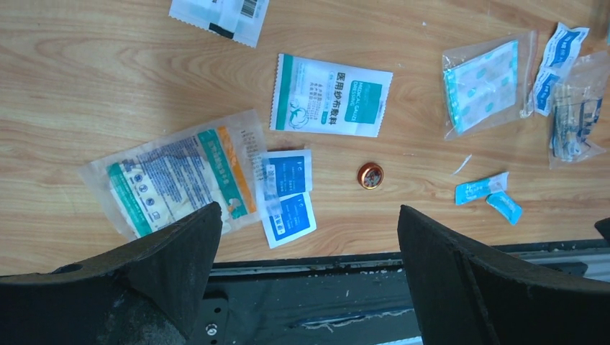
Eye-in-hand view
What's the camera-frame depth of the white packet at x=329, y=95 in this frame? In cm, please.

26.0 cm

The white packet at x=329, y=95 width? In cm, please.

5.8 cm

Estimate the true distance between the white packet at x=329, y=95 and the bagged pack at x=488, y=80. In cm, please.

17.3 cm

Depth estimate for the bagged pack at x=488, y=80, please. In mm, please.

310 mm

